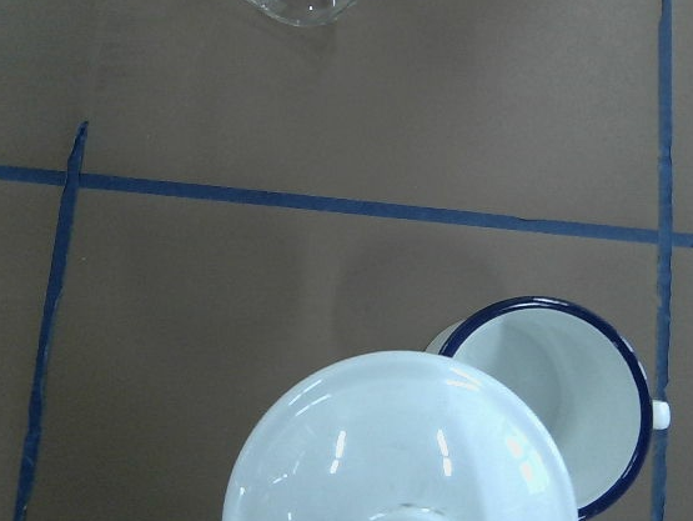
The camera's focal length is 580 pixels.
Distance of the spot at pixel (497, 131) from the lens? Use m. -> 0.396
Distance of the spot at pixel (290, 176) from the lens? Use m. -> 0.389
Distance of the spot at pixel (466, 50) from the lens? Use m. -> 0.403
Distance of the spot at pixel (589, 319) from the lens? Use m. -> 0.275
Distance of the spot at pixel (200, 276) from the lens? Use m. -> 0.379
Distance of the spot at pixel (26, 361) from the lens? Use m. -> 0.370
